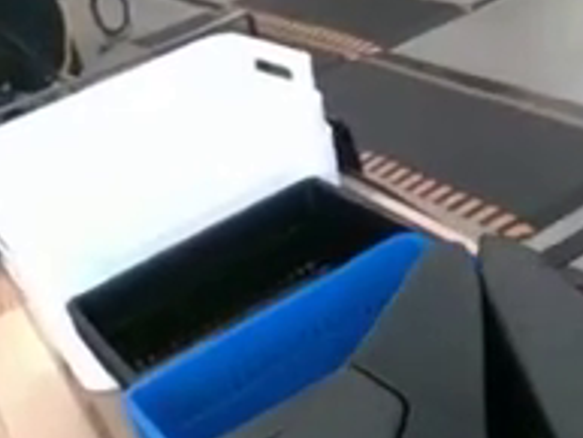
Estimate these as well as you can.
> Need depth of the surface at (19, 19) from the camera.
151.6in
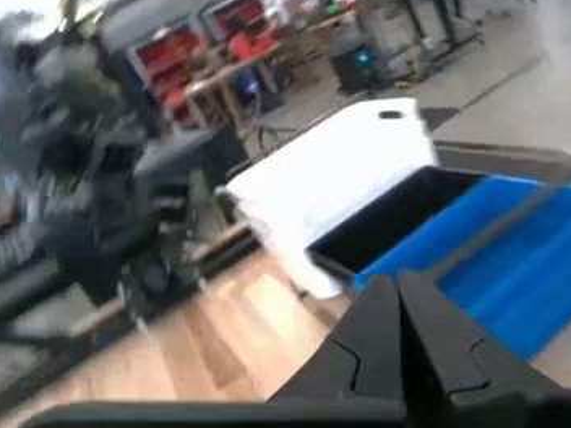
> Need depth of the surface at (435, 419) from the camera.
2.9in
